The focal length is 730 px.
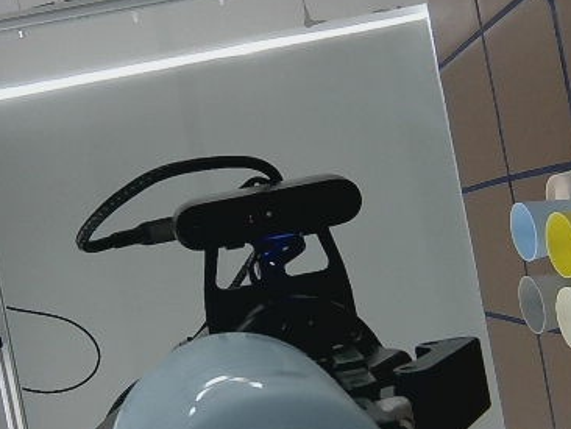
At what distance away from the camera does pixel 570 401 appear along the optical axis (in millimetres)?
1102

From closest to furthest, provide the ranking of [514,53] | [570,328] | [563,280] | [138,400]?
[138,400] < [570,328] < [563,280] < [514,53]

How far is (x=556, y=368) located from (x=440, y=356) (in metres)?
0.944

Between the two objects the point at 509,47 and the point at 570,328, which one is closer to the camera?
the point at 570,328

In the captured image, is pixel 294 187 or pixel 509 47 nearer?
pixel 294 187

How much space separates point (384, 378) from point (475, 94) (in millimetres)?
1065

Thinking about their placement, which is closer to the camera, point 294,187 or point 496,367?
point 294,187

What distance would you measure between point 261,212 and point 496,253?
3.372 feet

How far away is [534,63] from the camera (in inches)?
40.60

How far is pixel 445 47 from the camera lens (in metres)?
1.365

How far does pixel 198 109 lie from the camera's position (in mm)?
2431

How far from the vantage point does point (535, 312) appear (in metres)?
0.981

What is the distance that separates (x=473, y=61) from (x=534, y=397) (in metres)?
0.575

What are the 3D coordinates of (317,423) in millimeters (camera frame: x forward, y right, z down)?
(182, 8, 53)

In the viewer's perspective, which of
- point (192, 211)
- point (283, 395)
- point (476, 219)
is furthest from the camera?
point (476, 219)

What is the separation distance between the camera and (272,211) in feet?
1.143

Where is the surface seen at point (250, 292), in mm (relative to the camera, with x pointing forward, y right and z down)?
(349, -17, 38)

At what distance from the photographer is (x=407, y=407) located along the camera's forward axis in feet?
0.830

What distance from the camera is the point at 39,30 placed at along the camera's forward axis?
4.604ft

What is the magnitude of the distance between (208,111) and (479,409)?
7.274 ft

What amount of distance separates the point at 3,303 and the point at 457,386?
4.070 ft

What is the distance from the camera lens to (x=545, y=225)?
3.029 feet

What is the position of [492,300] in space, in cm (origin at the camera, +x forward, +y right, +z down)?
(135.7, 38.1, 15.9)
